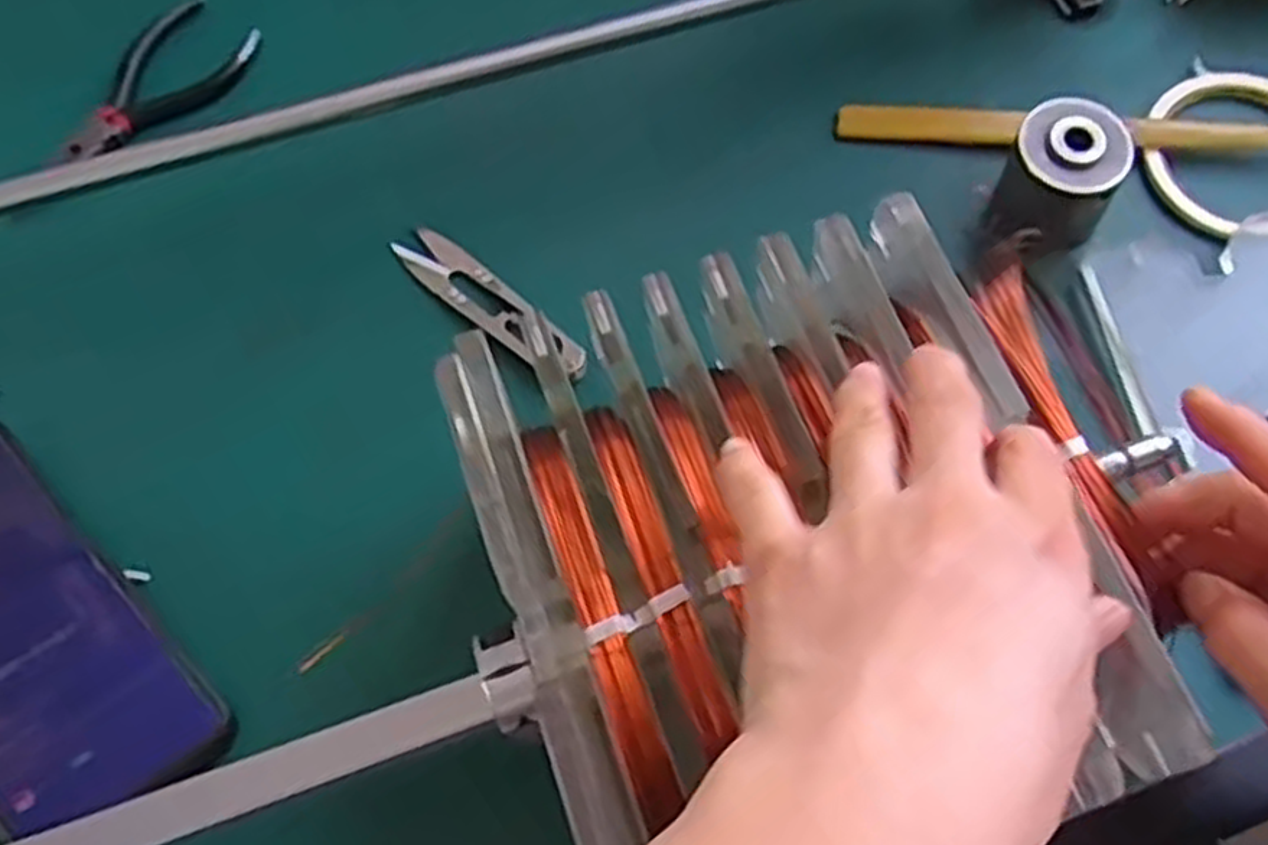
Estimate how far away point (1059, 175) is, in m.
0.41
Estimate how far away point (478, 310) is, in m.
0.43
